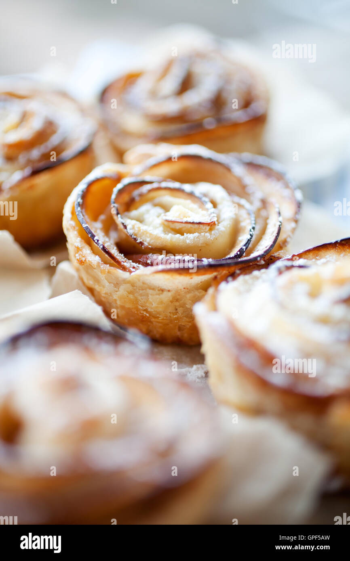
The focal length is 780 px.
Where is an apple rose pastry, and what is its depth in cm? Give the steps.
Pixel: (173, 232)
Edges: (79, 273), (289, 182)
Size in pixels = √((289 − 79)² + (273 − 182)²) = 229 px
Actual size ≈ 7.2 cm
Distance = focal length × actual size ÷ size in pixels = 780 × 7.2 ÷ 229 = 24.5 cm
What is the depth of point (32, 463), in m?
0.177
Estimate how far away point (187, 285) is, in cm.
23.2
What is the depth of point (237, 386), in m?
0.199
